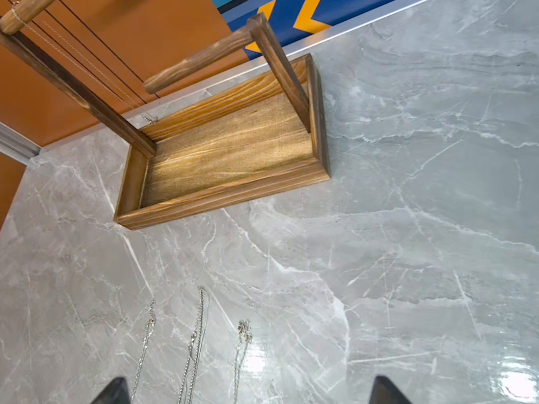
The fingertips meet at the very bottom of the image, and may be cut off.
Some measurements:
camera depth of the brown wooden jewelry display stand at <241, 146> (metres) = 0.468
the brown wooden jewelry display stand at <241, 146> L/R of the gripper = left
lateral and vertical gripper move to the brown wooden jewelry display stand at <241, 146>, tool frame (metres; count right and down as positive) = -0.014, 0.060
